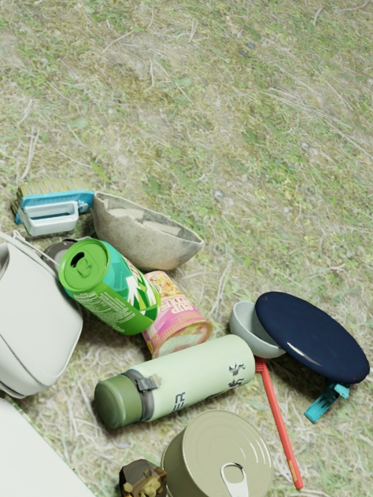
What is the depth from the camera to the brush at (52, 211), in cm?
108.5
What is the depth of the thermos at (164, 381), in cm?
97.4
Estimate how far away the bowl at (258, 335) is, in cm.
109.2
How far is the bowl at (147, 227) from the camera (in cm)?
107.6
